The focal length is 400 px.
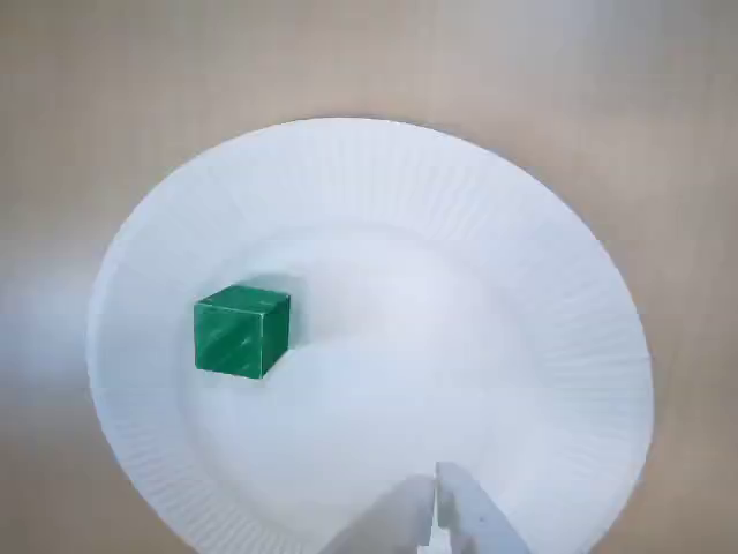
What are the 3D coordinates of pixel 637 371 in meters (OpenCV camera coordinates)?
(0.094, 0.021, 0.125)

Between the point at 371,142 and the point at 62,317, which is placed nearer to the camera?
the point at 371,142

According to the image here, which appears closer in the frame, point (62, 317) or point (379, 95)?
point (379, 95)

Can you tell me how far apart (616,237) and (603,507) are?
0.095 meters

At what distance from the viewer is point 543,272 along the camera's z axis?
122 mm

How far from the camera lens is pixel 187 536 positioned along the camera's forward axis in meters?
0.174

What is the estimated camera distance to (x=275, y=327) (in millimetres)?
128

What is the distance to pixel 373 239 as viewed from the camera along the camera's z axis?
130 millimetres

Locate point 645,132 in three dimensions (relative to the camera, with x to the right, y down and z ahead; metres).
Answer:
(0.088, -0.049, 0.114)

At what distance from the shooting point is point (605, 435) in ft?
0.441

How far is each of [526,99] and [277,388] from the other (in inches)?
4.92

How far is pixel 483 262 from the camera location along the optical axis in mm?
127

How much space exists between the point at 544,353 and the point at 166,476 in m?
0.155

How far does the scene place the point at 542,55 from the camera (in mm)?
111

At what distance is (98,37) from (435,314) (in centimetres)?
13.8

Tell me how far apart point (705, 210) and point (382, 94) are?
0.337ft

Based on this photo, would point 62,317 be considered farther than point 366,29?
Yes

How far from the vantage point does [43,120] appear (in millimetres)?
134

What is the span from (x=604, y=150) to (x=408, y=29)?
2.61 inches

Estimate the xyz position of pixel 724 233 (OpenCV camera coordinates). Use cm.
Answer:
(11.9, -2.1, 12.0)

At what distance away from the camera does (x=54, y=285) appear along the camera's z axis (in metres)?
0.154
